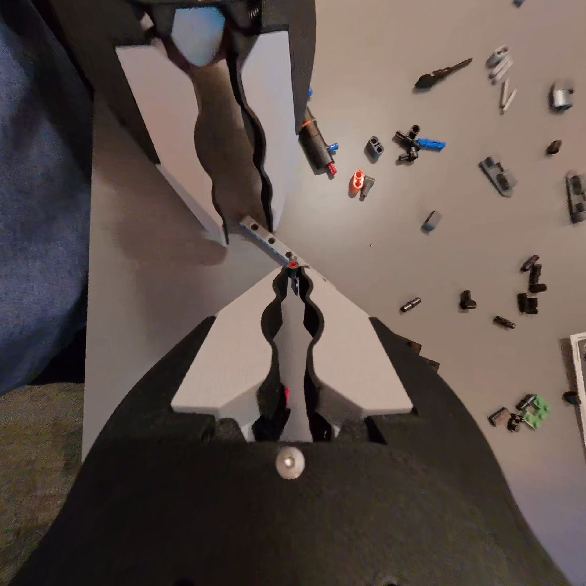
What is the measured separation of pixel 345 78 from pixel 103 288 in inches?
9.85

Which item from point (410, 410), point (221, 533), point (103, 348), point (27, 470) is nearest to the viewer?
point (221, 533)

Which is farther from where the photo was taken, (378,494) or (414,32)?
(414,32)

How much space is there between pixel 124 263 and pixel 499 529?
216 mm

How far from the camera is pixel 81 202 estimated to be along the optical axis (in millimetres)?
191

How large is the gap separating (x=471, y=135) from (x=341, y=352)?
0.801ft

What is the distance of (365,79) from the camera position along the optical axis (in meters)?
0.204

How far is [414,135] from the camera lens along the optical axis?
19.7 cm

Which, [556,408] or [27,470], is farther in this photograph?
[27,470]

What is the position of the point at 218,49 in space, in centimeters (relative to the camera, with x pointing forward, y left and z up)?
(12.4, 3.7, 12.2)

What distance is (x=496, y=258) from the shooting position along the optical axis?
8.10 inches

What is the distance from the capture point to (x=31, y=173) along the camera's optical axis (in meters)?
0.160

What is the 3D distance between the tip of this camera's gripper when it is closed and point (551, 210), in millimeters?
239

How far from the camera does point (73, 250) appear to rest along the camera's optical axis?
179mm

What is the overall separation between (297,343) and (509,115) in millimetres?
270

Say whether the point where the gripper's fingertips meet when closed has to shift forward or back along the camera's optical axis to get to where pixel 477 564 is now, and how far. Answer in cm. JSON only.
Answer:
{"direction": "back", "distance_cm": 11.4}

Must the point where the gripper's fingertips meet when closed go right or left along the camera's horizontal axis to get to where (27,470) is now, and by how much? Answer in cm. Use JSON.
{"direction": "left", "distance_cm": 88.6}

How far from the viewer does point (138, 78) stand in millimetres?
99

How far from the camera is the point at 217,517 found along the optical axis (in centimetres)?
4.2

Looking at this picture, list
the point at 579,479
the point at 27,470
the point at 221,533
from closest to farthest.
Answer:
the point at 221,533 → the point at 579,479 → the point at 27,470

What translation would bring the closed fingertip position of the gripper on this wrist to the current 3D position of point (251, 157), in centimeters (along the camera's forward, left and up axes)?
(3.9, 3.2, 9.0)

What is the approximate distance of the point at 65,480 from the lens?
2.722 feet

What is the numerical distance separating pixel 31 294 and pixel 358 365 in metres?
0.203

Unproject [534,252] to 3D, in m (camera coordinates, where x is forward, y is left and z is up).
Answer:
(0.209, -0.206, 0.034)

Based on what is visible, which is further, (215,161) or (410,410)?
(215,161)

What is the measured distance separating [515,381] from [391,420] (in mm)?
213

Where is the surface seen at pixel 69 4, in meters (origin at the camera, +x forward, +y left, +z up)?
(0.082, 0.074, 0.096)
